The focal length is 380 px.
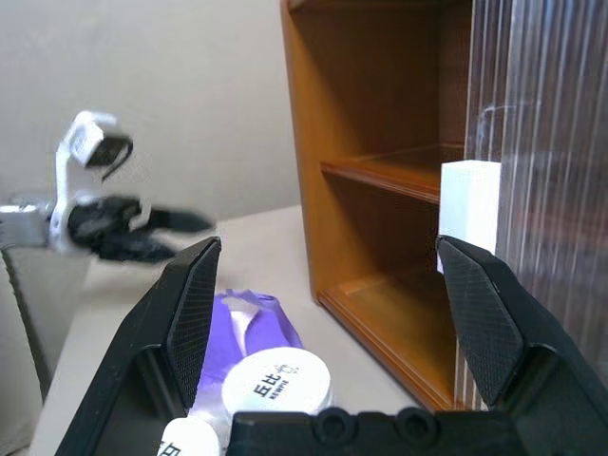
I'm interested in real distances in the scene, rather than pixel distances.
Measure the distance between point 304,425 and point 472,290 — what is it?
0.051 metres

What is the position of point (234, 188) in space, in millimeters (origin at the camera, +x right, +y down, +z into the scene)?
(-149, -91, 873)

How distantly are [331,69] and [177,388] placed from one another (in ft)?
0.975

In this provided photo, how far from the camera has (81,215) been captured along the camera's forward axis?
34.7cm

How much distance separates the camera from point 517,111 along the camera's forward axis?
0.145 m

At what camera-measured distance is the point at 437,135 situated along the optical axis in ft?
1.195

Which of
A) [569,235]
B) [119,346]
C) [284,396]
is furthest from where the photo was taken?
[284,396]

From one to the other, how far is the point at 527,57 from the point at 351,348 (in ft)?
0.879

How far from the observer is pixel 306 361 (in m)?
0.199

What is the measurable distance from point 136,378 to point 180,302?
1.7 centimetres

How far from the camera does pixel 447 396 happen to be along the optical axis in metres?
0.243

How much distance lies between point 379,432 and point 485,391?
3.2 cm

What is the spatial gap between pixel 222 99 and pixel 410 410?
2.712 feet

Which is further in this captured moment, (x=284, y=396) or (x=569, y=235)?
(x=284, y=396)

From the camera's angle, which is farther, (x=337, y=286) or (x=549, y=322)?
(x=337, y=286)

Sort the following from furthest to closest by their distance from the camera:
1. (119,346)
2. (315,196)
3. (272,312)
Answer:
1. (315,196)
2. (272,312)
3. (119,346)

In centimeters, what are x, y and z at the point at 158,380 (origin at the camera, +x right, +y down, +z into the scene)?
(-2.6, 2.9, 7.0)

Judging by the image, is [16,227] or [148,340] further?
[16,227]

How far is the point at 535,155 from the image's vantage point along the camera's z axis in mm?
142

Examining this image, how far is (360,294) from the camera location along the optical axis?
38.0 centimetres

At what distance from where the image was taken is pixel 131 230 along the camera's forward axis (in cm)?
35.7

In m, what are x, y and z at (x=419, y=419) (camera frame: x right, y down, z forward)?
(0.020, 0.032, 0.062)

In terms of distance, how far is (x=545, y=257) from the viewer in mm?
148
